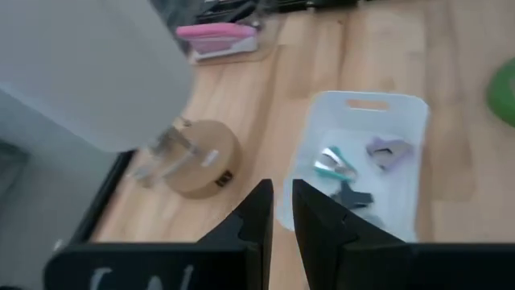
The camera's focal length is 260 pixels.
Seen from the reverse side of a transparent slide of this photo, which side of the purple staple remover is the green tape roll on: left or right?
=> left
Scanning the picture right to left like Arabic text, which would you reach first, the green tape roll or the purple staple remover?
=> the green tape roll
